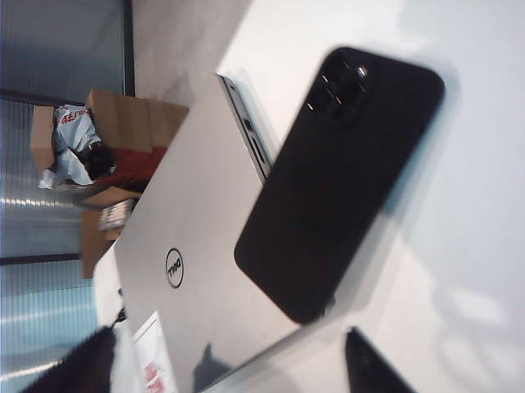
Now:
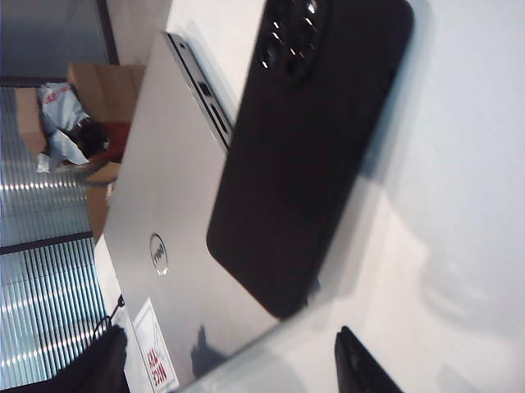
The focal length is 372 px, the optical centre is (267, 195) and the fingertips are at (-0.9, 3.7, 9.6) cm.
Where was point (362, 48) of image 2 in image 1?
[401, 108]
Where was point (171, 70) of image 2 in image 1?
[220, 107]
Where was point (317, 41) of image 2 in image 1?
[363, 98]
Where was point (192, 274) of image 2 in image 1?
[209, 287]
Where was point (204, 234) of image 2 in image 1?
[232, 247]
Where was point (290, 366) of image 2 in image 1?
[296, 378]
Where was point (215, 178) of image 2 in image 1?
[248, 201]
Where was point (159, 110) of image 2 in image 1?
[200, 137]
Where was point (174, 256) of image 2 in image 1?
[192, 270]
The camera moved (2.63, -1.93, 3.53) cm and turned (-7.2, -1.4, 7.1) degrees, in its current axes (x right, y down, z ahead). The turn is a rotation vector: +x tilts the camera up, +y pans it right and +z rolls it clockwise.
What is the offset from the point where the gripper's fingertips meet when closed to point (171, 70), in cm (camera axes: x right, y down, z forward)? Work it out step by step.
In image 1: (220, 107)
Lens distortion: small
With the camera's turn undone = (220, 107) rotated by (7.2, 1.4, -7.1) degrees = (214, 63)
Shift in x = 214 - 171 = 43 px
Pixels from centre = 214 - 267 = -53 px
Depth = (focal length * move right - pixels from centre * move ahead) / shift = (372 * 2.63 - (-53) * 3.53) / 43 = (978.36 - (-187.09)) / 43 = 1165.45 / 43 = 27.1 cm
Right of the camera = (x - centre x) * depth / focal length = (171 - 267) * 27.1 / 372 = -7.0 cm
Down from the camera = (y - centre y) * depth / focal length = (70 - 195) * 27.1 / 372 = -9.1 cm
From the fingertips = (right, down, depth) - fingertips = (-7.0, -9.1, 27.1) - (-0.9, 3.7, 9.6) = (-6.1, -12.8, 17.5) cm
Would closing now pinch that exact spot? no
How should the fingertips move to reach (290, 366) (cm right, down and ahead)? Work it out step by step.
In image 1: (296, 378)
Lens distortion: small
With the camera's turn undone = (296, 378) rotated by (7.2, 1.4, -7.1) degrees = (322, 318)
Shift in y = 318 - 366 = -48 px
Pixels from centre = 318 - 195 = 123 px
Depth = (focal length * move down - pixels from centre * move ahead) / shift = (372 * (-1.93) - 123 * 3.53) / (-48) = (-717.96 - 434.19) / (-48) = -1152.15 / (-48) = 24.0 cm
Right of the camera = (x - centre x) * depth / focal length = (290 - 267) * 24.0 / 372 = 1.5 cm
Down from the camera = (y - centre y) * depth / focal length = (366 - 195) * 24.0 / 372 = 11.0 cm
From the fingertips = (right, down, depth) - fingertips = (1.5, 11.0, 24.0) - (-0.9, 3.7, 9.6) = (2.4, 7.3, 14.4) cm
Would closing now pinch that exact spot? no
